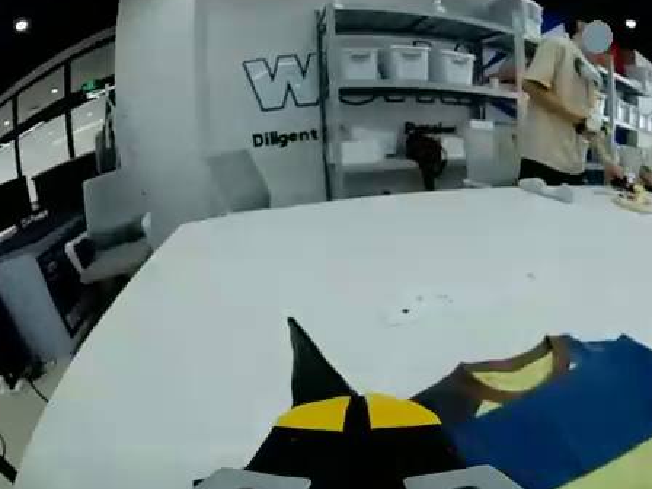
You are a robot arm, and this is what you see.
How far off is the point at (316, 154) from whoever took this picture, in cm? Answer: Roughly 247.2cm.
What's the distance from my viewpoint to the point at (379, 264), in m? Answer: The depth is 0.506m.
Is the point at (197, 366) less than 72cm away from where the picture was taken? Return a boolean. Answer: True
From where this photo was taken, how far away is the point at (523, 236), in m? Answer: It's about 0.555m away.
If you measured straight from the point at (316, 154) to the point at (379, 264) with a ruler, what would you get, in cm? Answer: Best guess: 211.7cm.
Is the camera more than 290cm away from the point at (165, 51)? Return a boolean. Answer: False
